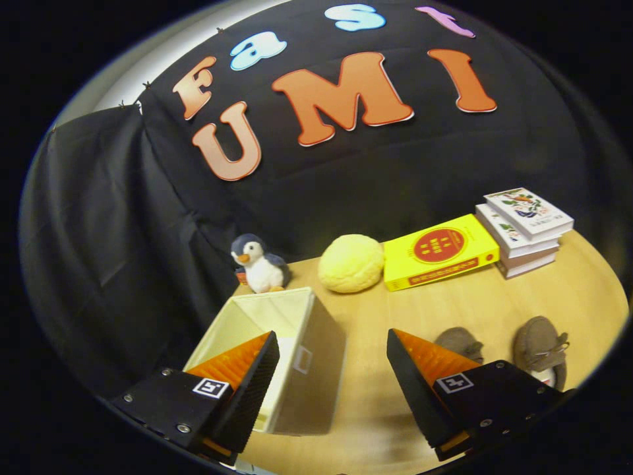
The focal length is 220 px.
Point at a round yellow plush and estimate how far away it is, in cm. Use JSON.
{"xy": [350, 268], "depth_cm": 46.6}
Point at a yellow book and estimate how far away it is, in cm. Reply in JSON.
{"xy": [447, 249], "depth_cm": 44.6}
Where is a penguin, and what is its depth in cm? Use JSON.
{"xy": [268, 272], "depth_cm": 59.5}
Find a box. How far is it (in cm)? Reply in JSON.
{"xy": [289, 312], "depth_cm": 37.2}
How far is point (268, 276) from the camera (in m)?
0.595
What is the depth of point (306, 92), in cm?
49.2
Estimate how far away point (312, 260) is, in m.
0.763
